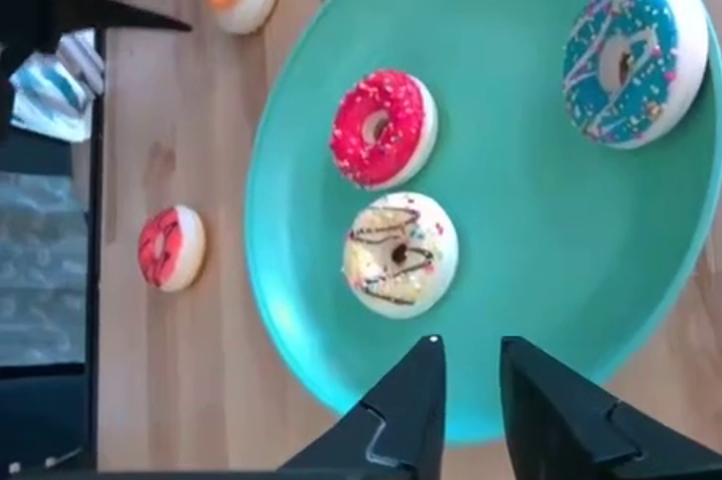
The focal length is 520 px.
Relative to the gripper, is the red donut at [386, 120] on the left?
yes
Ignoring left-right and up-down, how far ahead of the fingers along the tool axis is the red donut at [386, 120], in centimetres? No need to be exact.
12
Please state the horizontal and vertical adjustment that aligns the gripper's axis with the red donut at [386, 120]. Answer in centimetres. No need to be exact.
left by 3, up by 4
